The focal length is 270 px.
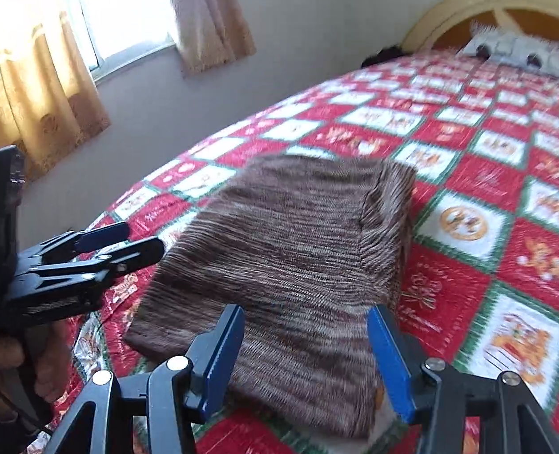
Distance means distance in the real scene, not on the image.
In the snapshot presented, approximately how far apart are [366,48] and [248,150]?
1.781m

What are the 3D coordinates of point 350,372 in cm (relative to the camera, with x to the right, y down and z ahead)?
(3.6, 7.7, 12.7)

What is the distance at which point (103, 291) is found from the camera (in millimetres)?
124

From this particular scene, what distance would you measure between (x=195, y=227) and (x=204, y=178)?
0.198 meters

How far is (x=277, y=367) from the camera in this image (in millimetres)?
153

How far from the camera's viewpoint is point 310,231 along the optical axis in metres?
0.221

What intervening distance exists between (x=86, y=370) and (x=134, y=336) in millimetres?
149

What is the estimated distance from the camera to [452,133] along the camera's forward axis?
34.6 centimetres

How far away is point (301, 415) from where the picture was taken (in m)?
0.125

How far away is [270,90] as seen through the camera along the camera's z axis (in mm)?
1476

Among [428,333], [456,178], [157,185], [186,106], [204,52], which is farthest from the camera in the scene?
[186,106]

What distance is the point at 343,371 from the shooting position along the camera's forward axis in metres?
0.131

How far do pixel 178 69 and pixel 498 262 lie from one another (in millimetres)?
1423

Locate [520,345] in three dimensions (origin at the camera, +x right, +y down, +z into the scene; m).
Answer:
(0.165, 0.081, 0.120)

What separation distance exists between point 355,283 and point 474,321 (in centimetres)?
9.4

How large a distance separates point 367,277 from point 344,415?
0.303 ft

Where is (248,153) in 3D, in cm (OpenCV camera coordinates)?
(-5.3, -12.4, 44.8)

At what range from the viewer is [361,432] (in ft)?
0.344

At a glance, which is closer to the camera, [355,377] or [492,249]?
[355,377]

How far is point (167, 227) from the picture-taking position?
0.335m

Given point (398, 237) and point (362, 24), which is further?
point (362, 24)

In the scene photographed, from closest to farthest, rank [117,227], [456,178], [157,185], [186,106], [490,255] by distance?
1. [490,255]
2. [117,227]
3. [456,178]
4. [157,185]
5. [186,106]

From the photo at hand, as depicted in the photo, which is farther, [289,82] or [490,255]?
[289,82]
